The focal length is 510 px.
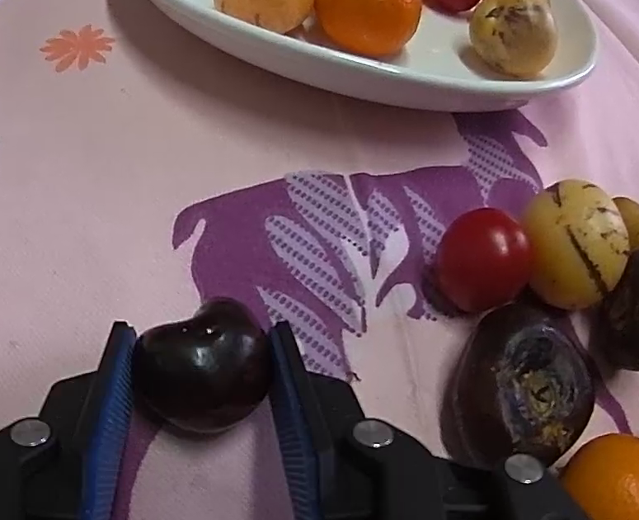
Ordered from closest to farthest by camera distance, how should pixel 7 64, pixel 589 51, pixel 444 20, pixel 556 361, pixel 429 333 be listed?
pixel 556 361 → pixel 429 333 → pixel 7 64 → pixel 589 51 → pixel 444 20

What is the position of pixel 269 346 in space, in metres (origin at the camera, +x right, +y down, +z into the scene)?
(-0.011, 0.020, 0.117)

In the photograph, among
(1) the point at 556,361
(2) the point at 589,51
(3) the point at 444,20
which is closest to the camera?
(1) the point at 556,361

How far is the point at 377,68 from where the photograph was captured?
0.495ft

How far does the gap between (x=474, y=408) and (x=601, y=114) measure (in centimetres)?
19.8

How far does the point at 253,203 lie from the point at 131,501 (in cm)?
9.7

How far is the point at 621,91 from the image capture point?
0.848 ft

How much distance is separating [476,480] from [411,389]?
0.06 metres

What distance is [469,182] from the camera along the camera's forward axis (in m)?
0.19

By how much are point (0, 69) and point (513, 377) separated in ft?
0.72

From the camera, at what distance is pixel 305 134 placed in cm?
18.2

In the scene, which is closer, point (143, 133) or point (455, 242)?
point (455, 242)

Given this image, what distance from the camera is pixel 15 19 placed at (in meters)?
0.19

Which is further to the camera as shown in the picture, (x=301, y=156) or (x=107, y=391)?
(x=301, y=156)

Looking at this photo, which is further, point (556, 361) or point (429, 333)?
point (429, 333)

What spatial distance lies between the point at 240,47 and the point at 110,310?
3.90 inches

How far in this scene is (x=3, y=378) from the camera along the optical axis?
0.11 metres

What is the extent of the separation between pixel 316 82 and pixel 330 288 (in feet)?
0.24

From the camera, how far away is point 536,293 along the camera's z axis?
0.514 feet

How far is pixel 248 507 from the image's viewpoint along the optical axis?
112 millimetres

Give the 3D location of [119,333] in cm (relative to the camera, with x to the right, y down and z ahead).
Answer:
(-4.5, 1.7, 10.9)

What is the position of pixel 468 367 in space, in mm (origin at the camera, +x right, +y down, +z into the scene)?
(40, 28, 129)

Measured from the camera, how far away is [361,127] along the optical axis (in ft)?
0.62
